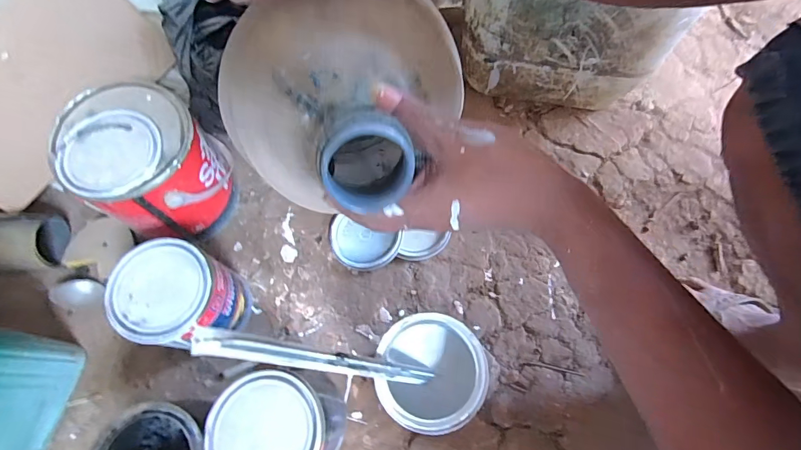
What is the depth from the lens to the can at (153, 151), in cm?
52.1
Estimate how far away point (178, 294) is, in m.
0.43
